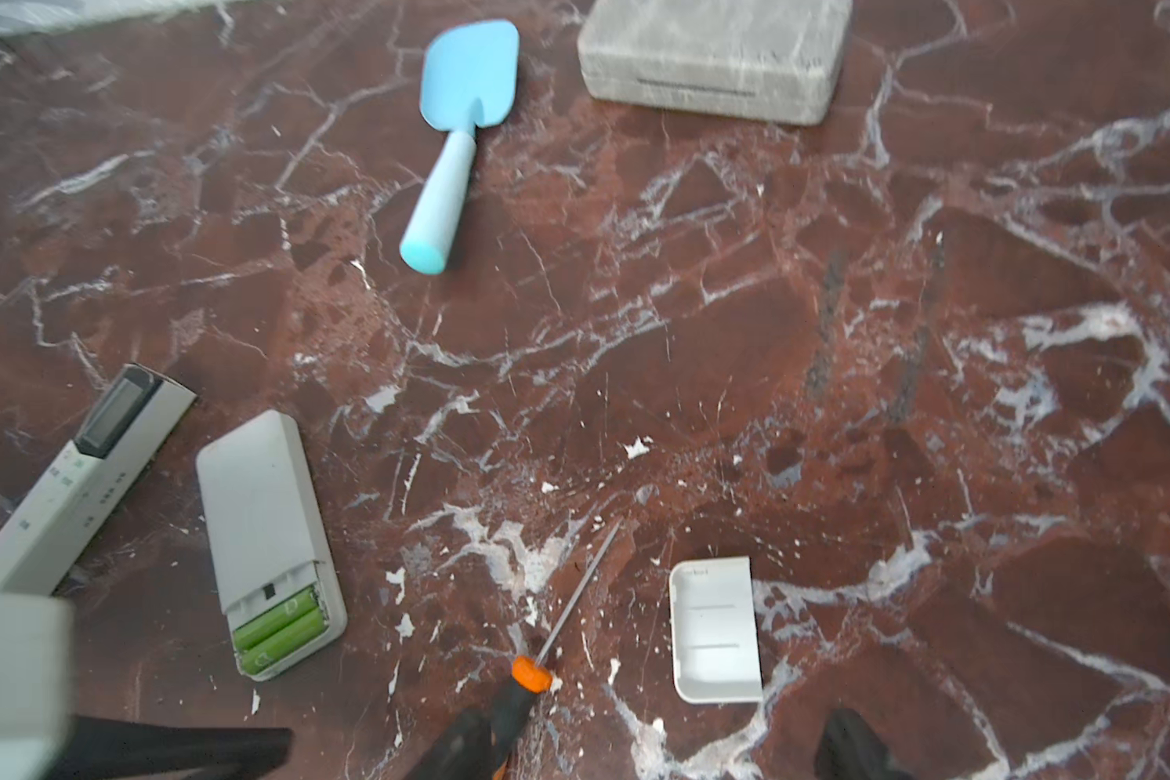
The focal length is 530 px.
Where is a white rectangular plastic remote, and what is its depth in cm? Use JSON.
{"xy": [262, 526], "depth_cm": 28.0}
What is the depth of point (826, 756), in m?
0.091
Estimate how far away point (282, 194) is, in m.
0.385
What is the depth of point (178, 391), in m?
0.325
